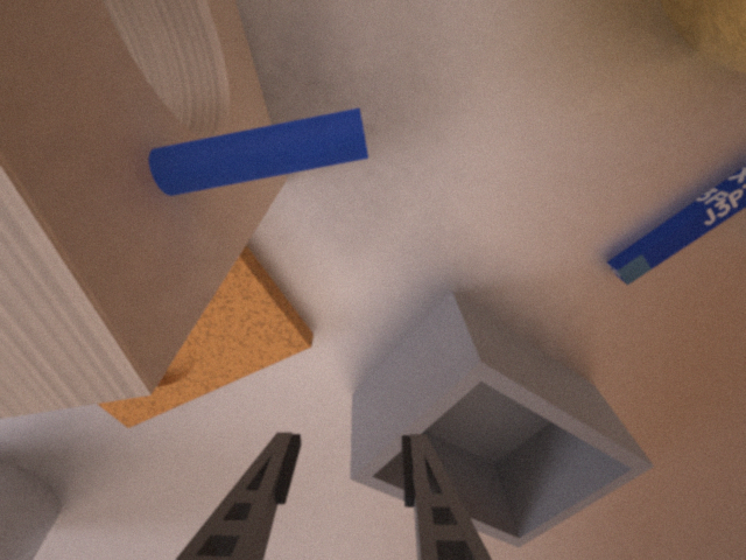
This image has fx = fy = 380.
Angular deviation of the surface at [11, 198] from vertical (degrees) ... 90
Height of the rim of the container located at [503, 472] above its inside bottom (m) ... 0.039
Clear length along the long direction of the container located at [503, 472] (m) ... 0.088
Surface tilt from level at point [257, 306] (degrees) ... 0
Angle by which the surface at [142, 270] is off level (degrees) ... 90
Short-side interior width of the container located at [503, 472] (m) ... 0.064
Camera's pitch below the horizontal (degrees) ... 60
